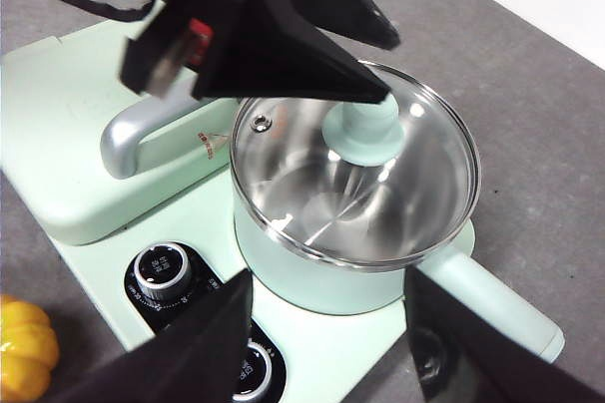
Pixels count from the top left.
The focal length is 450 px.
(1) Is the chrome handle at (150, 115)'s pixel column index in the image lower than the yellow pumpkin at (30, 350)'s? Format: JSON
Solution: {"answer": "no"}
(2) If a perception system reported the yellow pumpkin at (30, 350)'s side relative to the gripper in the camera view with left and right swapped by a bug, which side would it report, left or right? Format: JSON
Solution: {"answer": "right"}
